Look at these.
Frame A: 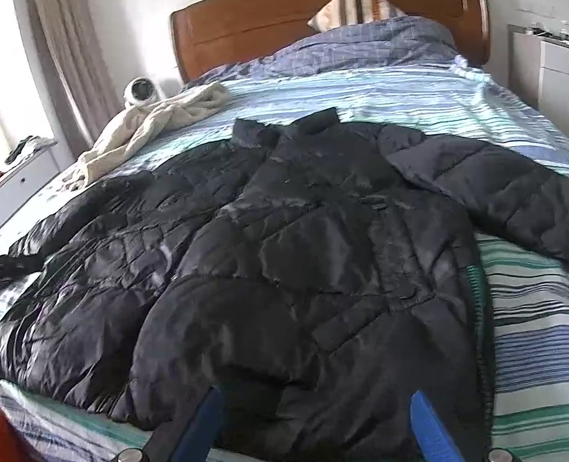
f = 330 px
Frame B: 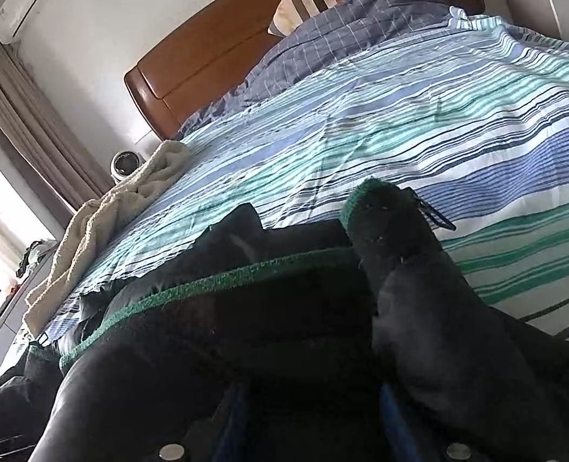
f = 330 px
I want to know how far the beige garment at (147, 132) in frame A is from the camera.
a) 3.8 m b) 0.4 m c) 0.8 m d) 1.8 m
c
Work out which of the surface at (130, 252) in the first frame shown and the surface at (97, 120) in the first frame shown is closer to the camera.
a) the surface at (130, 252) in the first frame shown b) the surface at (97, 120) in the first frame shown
a
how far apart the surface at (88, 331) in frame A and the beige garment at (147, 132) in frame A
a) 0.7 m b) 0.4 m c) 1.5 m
a
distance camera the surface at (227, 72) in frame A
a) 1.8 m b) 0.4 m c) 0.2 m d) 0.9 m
a
